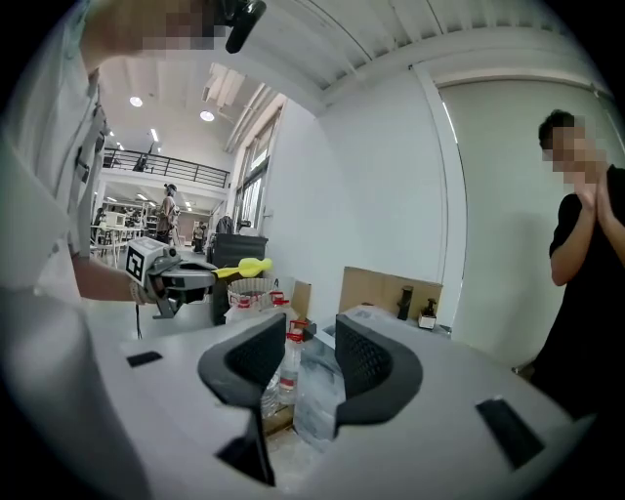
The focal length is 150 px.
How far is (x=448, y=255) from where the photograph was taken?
57.5cm

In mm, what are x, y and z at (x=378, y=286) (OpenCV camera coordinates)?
(404, 248, 833)

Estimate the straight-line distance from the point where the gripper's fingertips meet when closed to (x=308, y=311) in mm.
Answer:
1330

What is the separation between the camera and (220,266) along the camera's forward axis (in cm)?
114.4

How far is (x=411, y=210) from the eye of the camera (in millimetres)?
749

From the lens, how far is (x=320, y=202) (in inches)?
51.44

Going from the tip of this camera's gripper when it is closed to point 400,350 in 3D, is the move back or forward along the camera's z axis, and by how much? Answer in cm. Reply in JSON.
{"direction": "back", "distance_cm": 5.4}

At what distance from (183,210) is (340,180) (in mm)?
8018

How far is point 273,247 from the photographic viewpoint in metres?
1.891

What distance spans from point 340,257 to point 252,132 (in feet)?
18.338

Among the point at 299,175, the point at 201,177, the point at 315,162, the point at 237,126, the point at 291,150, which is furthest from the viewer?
the point at 201,177

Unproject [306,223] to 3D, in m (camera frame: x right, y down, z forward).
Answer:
(-0.057, -0.224, 1.438)

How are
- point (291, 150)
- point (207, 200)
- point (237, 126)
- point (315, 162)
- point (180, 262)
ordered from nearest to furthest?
point (180, 262)
point (315, 162)
point (291, 150)
point (237, 126)
point (207, 200)

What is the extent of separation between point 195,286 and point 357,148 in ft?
4.327

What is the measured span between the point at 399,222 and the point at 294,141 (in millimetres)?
1816

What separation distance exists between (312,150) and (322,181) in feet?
1.572

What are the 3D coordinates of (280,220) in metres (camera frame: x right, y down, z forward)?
(-0.393, -0.324, 1.818)

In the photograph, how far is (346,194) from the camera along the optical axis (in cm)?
110.3

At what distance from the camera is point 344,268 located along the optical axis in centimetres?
106.4

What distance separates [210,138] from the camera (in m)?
4.574

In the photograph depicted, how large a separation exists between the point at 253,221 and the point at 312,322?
2.824m

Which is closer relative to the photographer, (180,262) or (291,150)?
(180,262)

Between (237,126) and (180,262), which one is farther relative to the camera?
(237,126)

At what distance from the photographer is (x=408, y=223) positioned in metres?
0.759

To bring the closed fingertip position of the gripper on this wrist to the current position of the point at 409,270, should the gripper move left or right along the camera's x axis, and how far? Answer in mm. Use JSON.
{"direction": "right", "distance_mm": 557}

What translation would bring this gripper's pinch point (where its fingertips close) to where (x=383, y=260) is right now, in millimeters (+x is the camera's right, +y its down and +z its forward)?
(448, 36, 748)
